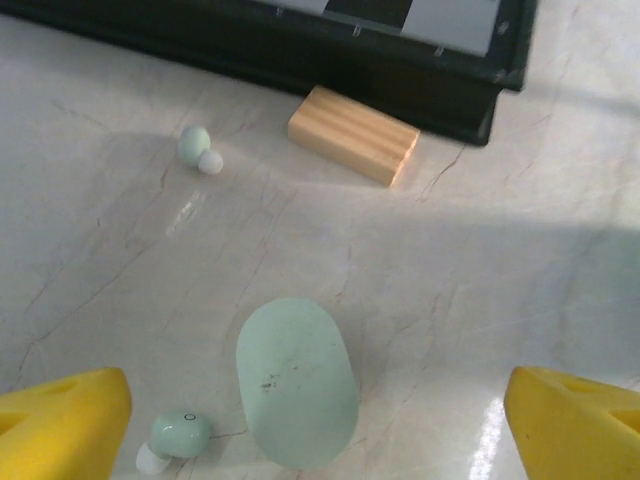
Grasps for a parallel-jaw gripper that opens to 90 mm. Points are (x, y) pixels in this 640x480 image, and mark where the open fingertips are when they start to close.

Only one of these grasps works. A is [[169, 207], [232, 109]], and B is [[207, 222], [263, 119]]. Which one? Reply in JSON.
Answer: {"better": "A", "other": "misses"}

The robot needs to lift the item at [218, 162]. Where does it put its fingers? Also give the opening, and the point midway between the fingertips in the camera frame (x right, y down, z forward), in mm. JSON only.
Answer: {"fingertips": [[181, 185], [225, 128]], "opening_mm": 40, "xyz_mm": [-56, -44, 201]}

